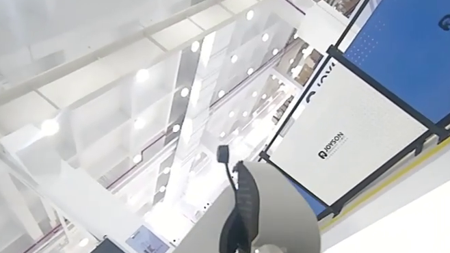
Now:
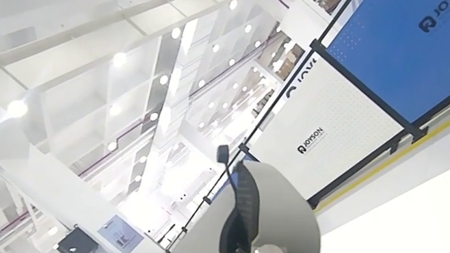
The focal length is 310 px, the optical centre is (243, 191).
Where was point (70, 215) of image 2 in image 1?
[99, 227]
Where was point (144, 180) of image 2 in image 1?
[168, 190]
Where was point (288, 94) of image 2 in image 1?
[307, 99]
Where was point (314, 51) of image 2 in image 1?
[331, 56]
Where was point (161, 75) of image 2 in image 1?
[181, 88]
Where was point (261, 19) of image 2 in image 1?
[278, 27]
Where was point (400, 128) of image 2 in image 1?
[424, 129]
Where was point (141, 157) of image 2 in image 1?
[164, 168]
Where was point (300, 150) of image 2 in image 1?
[321, 155]
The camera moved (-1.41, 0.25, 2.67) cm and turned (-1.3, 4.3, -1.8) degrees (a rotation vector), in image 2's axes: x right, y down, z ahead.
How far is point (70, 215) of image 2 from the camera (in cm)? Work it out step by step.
In image 1: (99, 227)
Lens distortion: too large to triangulate
Depth ≈ 422.3 cm
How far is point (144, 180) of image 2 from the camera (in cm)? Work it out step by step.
In image 1: (168, 190)
Lens distortion: small
Corrected for the turn = (168, 190) rotated by (1.3, -4.3, 1.8) degrees = (143, 180)
Shift in x = 143 − 144 = -1 px, too small to triangulate
Depth ≈ 685.5 cm
